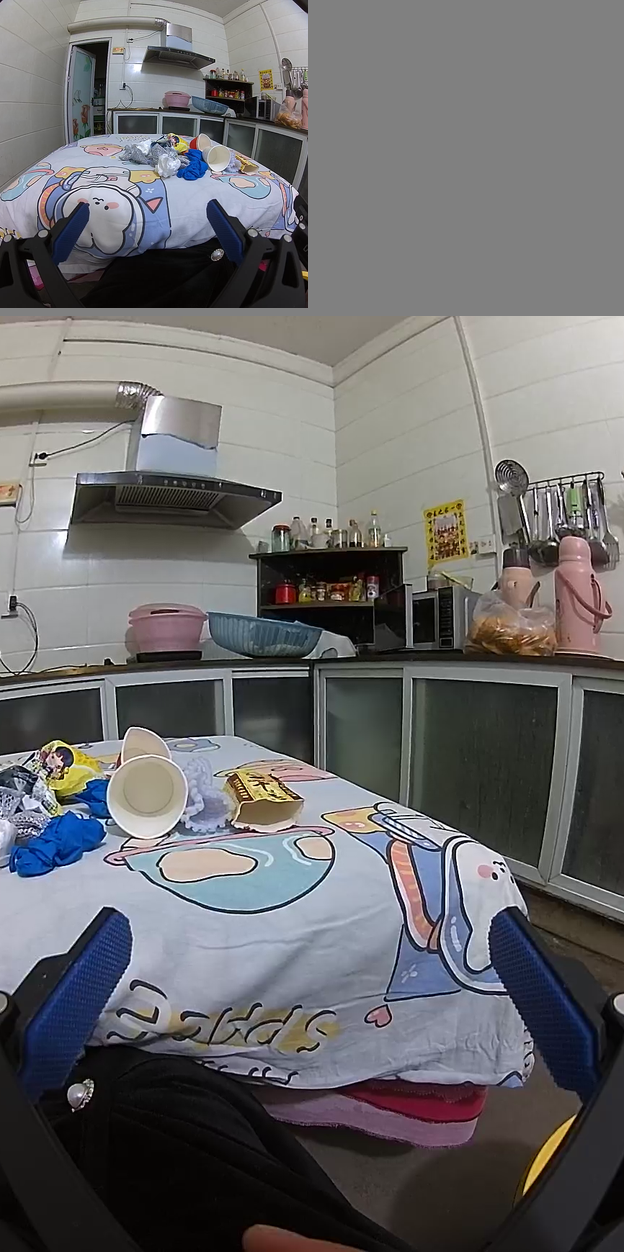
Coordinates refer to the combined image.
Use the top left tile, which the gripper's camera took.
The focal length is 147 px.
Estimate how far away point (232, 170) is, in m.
0.371
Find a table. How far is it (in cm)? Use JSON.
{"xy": [104, 209], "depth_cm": 22.5}
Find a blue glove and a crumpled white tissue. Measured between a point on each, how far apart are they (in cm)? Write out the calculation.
Blue glove: pixel (193, 166), depth ≈ 33.9 cm
Crumpled white tissue: pixel (167, 165), depth ≈ 31.7 cm
Difference across the image ≈ 6.7 cm
Depth difference = 33.9 - 31.7 = 2.2 cm
Distance = sqrt(difference across the image^2 + depth difference^2) = sqrt(6.7^2 + 2.2^2) = 7.1 cm
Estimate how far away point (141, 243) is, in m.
0.207
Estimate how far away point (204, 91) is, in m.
2.086
